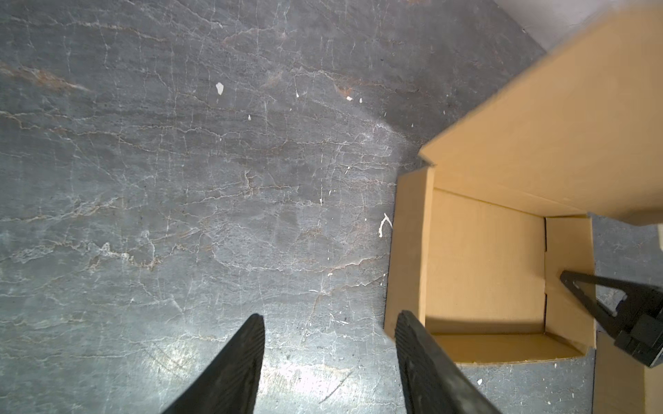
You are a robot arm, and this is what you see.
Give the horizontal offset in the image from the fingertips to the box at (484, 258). Approximately 20.0cm to the right.
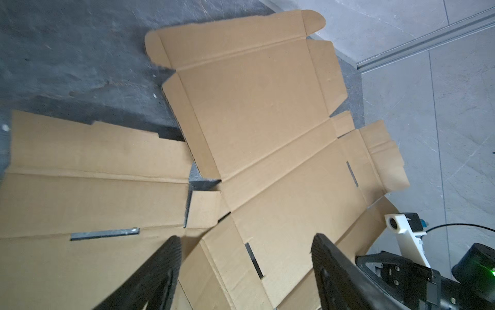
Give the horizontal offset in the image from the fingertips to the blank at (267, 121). Approximately 3.8cm to the right.
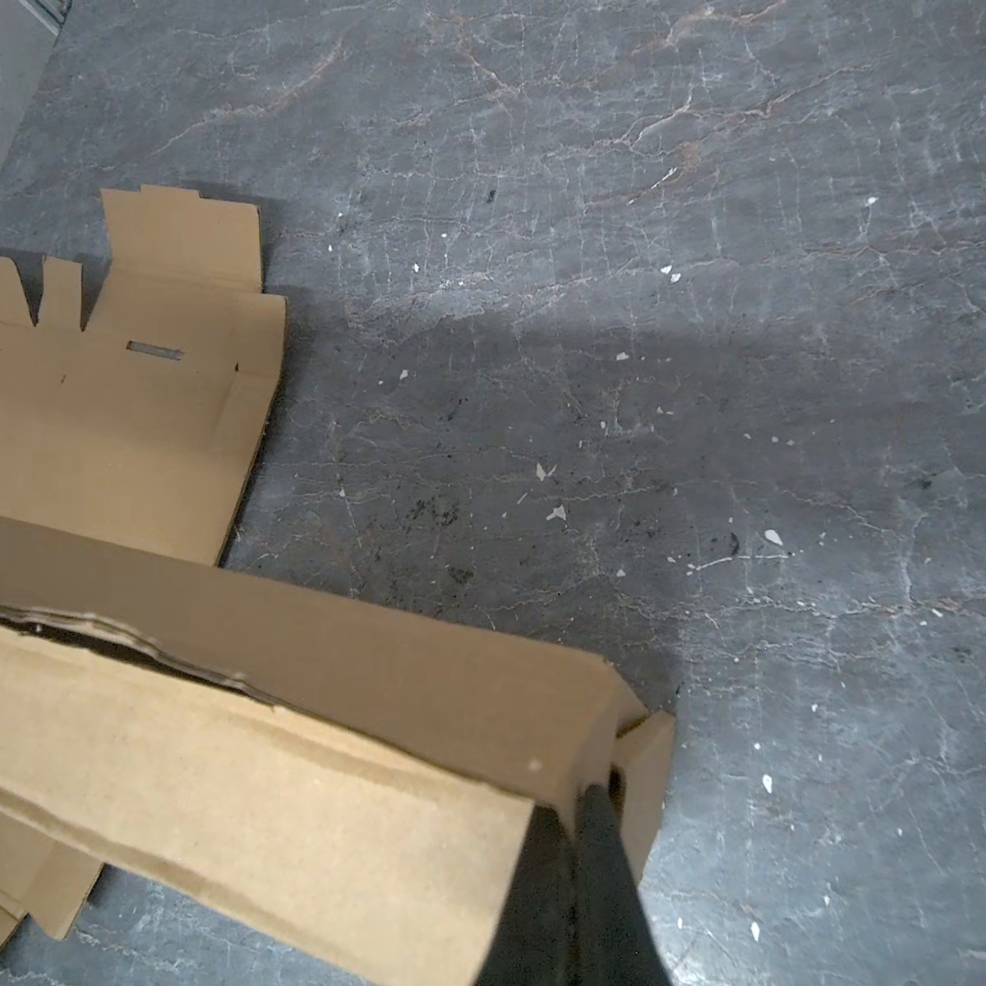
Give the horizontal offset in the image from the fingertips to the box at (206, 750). Approximately 8.3cm to the left.
